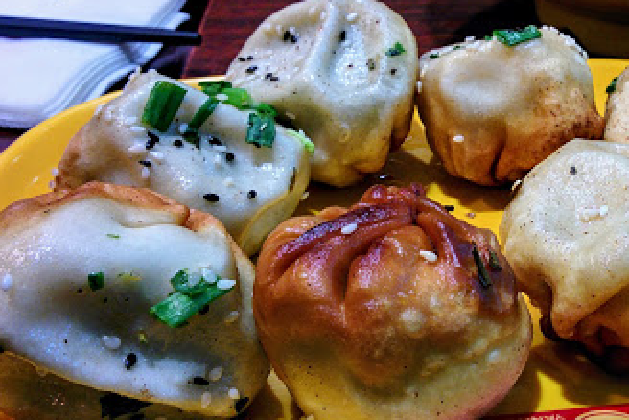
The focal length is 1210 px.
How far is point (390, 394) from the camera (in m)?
0.228
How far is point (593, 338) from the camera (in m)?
0.250
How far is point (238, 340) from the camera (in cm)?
23.6
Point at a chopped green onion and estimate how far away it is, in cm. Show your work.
Pixel: (185, 300)
Opposite edges: (156, 317), (215, 284)
Size in pixels = √((215 - 156)² + (317 - 284)²) = 68 px
Physical size ≈ 1.3 cm
Distance from the camera = focal length · physical size / size in pixels = 1210 · 1.3 / 68 = 23.1 cm
